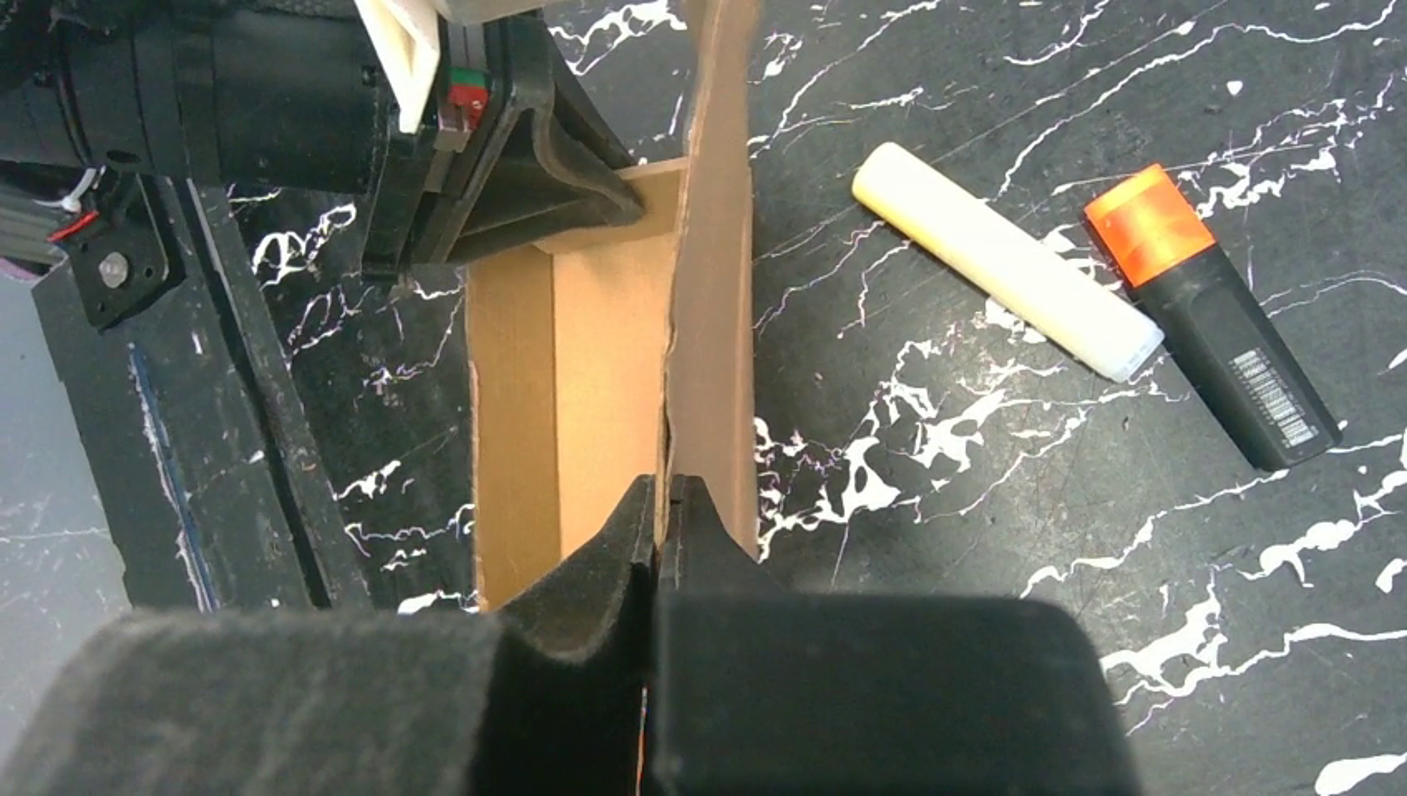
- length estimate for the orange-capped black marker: 10.4 cm.
